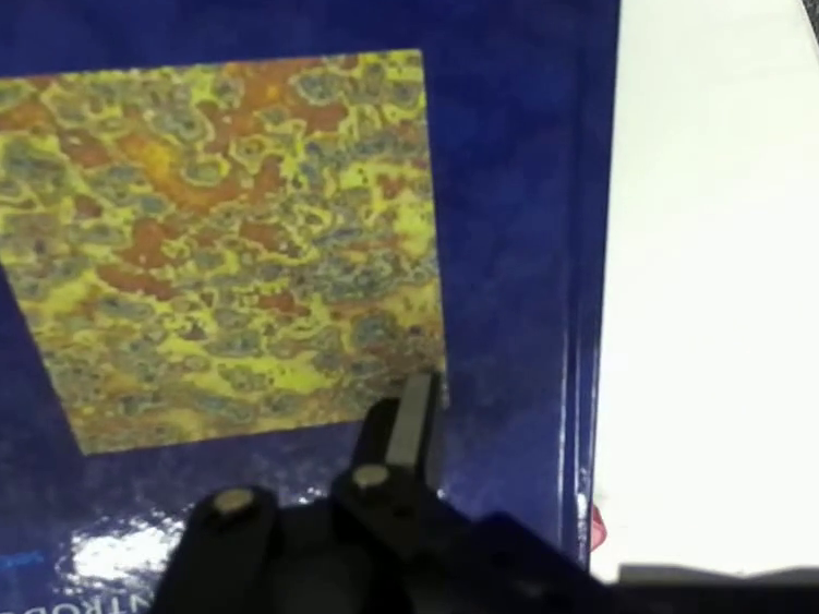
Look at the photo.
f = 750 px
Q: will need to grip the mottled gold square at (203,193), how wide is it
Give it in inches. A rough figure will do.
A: 3 in
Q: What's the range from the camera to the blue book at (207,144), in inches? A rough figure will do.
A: 5 in
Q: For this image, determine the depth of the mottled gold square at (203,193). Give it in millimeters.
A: 127 mm
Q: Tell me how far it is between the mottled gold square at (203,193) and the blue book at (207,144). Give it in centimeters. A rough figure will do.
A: 1 cm
